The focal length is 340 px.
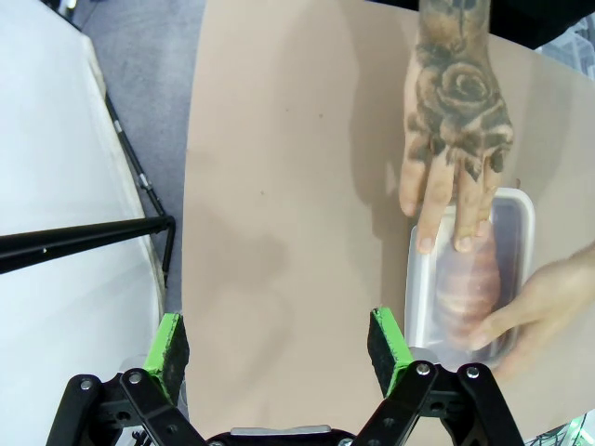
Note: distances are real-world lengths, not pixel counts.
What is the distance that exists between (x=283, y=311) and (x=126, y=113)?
3.618 feet

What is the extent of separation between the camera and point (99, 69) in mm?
1047

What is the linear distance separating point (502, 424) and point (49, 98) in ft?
3.686

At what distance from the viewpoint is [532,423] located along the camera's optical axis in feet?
1.268

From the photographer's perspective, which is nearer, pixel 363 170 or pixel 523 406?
pixel 363 170

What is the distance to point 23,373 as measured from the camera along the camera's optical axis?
44.4cm

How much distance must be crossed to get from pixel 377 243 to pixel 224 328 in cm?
18.0

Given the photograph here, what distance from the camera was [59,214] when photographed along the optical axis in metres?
0.695

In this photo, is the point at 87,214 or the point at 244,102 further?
the point at 87,214

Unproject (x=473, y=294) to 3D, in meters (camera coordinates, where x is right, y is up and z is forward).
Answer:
(0.164, -0.062, 0.282)

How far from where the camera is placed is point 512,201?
0.955ft

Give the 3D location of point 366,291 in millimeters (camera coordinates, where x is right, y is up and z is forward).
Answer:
(72, -66, 340)

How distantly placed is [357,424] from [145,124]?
114.8 centimetres

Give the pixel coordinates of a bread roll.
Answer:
(469, 288)

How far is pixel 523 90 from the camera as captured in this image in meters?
0.330

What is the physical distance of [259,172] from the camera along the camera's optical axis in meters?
0.320

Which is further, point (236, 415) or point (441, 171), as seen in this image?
point (236, 415)

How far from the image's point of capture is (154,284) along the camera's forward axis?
41.76 inches
